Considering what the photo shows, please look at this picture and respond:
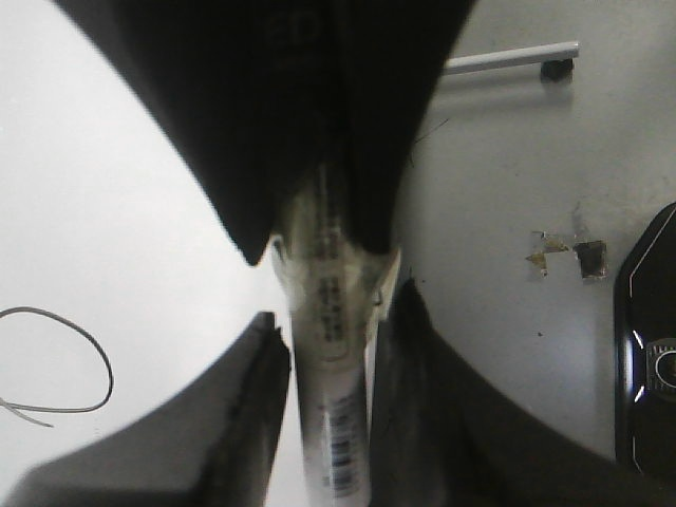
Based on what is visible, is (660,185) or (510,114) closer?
(660,185)

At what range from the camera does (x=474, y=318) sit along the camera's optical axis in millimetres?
1032

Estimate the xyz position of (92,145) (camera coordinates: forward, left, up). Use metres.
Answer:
(0.290, 0.137, 0.047)

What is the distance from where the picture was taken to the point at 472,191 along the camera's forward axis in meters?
1.126

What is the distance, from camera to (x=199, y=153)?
0.078 metres

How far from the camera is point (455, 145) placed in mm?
1175

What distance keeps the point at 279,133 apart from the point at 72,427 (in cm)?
25.9

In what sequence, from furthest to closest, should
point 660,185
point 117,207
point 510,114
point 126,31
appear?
point 510,114 > point 660,185 > point 117,207 > point 126,31

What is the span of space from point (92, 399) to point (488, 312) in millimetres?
868

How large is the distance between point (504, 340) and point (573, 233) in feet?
0.813

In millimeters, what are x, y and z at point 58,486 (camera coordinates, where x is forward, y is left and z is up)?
(55, 29, -27)

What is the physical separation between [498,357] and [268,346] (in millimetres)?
967

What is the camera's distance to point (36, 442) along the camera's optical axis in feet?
0.852

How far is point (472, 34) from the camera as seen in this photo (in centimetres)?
124.2

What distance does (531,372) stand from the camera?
95.9 cm

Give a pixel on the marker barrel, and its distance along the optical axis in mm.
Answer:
(329, 359), 100 mm

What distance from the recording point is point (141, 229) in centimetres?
29.7

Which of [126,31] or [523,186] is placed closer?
[126,31]
